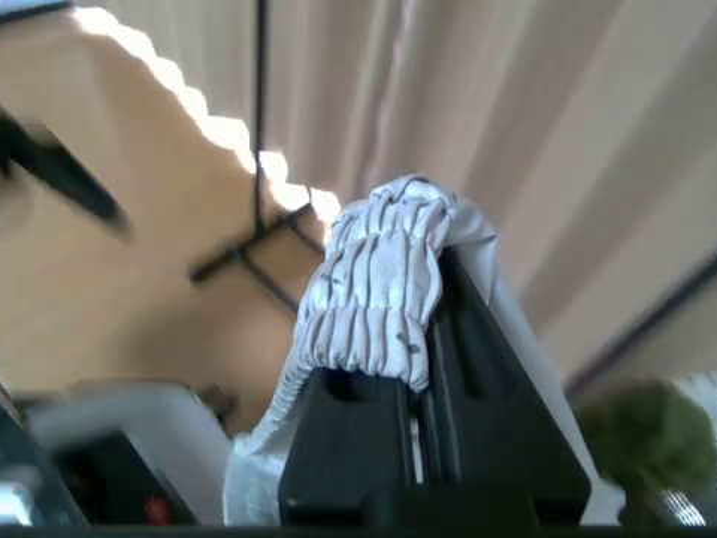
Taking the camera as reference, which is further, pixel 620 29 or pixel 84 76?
pixel 84 76

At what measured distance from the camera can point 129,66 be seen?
1.465m

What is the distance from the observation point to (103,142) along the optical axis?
4.233 ft

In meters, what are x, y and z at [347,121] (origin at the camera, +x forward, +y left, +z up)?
(0.972, 0.022, 0.295)

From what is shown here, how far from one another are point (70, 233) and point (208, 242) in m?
0.315

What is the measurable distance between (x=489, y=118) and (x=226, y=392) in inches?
27.76

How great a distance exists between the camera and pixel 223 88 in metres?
1.207

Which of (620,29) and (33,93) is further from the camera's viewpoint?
(33,93)

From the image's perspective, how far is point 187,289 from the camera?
1.076 metres

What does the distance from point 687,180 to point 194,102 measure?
45.27 inches

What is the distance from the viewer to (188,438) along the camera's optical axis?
0.666 meters

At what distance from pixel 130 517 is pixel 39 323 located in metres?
0.582

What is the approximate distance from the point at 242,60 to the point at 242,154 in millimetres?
299

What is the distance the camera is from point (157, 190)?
1215 mm

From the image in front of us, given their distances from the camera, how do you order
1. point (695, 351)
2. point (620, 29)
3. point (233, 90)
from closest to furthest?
point (620, 29)
point (695, 351)
point (233, 90)

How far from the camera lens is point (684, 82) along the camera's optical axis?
1.931 ft

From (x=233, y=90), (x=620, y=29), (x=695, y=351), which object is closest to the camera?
(x=620, y=29)

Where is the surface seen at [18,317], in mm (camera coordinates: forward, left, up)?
(1018, 714, -102)

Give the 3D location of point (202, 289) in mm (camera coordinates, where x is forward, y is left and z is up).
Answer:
(1080, 346, -45)

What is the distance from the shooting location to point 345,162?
3.459 feet

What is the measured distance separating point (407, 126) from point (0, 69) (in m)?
1.292

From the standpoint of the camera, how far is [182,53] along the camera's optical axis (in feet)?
3.929

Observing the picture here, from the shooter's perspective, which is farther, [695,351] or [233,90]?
[233,90]
